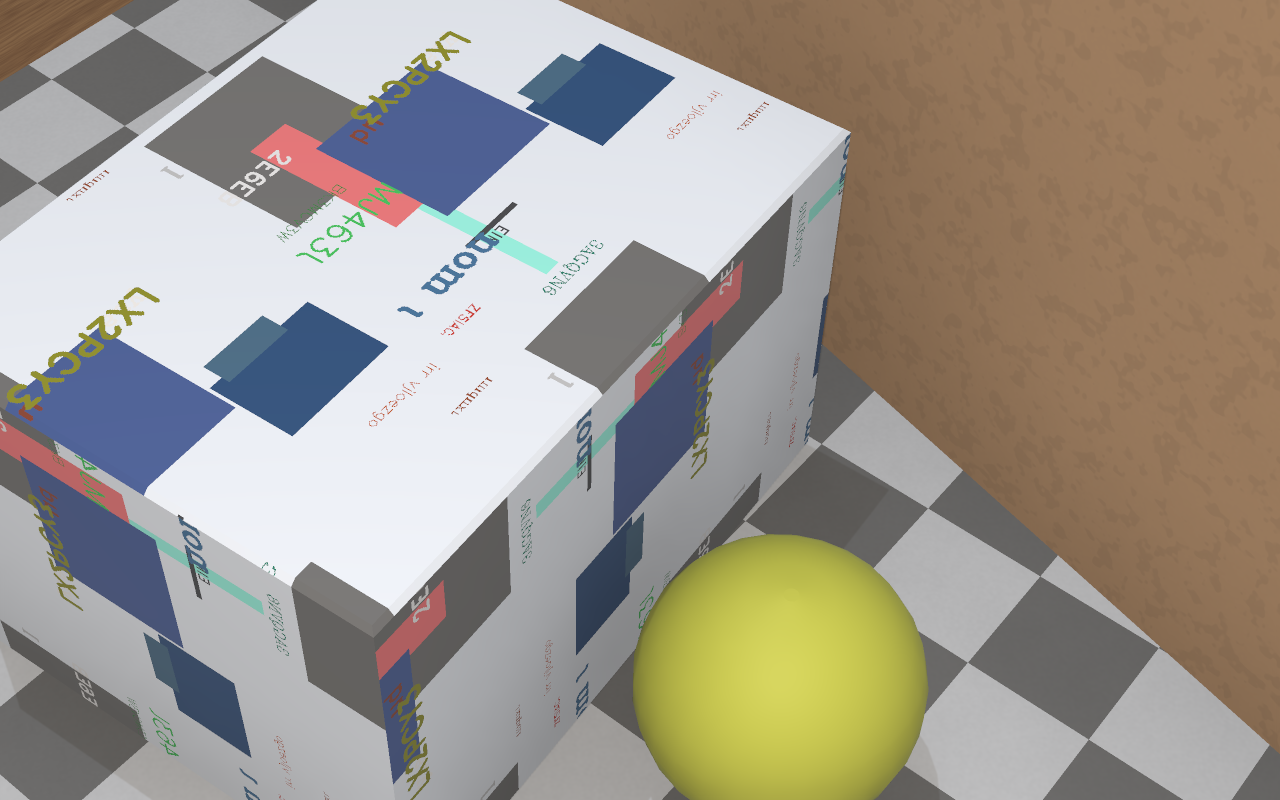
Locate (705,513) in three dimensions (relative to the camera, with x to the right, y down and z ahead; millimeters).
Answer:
(10, 17, 292)

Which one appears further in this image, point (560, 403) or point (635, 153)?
point (635, 153)

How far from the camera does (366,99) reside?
0.271m

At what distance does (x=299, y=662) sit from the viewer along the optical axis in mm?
230

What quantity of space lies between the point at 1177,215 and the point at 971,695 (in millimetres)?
80

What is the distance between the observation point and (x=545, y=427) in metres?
0.233

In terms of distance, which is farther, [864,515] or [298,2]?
[298,2]

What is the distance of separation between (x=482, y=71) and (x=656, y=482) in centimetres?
6.3

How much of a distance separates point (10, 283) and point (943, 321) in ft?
0.452

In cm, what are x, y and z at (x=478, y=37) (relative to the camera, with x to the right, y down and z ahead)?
(-2.3, -5.2, 28.1)

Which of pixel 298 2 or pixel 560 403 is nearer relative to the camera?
pixel 560 403

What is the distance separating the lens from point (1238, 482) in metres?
0.264

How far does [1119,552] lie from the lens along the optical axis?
0.963ft

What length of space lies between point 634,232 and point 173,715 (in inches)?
3.56

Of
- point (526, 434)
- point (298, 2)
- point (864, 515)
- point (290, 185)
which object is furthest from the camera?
point (298, 2)

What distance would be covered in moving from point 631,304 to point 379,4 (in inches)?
2.75

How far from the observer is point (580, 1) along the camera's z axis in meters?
0.349

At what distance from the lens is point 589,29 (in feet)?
0.928

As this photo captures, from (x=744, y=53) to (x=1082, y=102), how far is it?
74 mm

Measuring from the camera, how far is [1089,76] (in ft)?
0.826

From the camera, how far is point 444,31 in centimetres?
28.2

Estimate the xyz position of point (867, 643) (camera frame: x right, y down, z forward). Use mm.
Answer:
(29, 31, 251)

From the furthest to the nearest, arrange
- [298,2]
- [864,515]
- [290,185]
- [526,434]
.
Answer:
1. [298,2]
2. [864,515]
3. [290,185]
4. [526,434]
